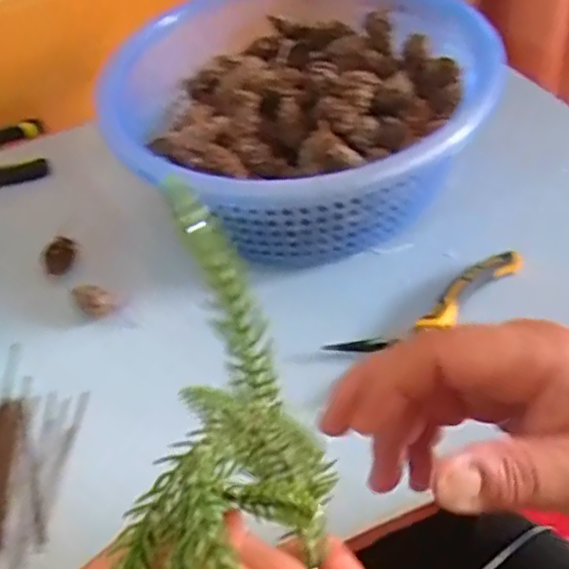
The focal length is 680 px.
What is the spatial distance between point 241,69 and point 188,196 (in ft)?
0.58

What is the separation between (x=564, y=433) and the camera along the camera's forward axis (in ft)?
0.75

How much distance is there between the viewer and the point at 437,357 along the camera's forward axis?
0.784ft

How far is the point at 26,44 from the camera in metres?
0.67

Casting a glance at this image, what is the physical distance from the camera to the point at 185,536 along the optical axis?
0.14m

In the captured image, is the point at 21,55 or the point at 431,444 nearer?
the point at 431,444

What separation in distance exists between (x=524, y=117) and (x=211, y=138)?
24.7 cm

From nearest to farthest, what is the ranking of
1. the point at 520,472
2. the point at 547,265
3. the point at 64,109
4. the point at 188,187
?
1. the point at 520,472
2. the point at 188,187
3. the point at 547,265
4. the point at 64,109

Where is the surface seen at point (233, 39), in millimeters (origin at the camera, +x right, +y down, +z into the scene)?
(-44, -210, 591)

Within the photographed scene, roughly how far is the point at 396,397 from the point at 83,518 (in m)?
0.22

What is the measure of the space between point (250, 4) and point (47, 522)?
429 millimetres

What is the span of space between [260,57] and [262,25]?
1.21 inches

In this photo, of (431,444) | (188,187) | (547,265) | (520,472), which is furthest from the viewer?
(547,265)

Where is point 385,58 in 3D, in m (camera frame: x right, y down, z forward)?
(0.076, -0.170, 0.518)

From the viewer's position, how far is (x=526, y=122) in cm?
54.5

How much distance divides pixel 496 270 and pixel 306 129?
0.16 meters

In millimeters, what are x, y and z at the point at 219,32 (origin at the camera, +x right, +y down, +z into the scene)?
(-56, -215, 588)

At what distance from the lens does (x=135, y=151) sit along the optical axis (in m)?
0.43

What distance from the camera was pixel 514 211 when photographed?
1.922ft

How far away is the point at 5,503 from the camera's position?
0.38 metres

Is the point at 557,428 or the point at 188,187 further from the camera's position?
the point at 188,187

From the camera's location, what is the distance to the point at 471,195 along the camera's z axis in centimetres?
57.4

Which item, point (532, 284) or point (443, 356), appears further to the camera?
point (532, 284)
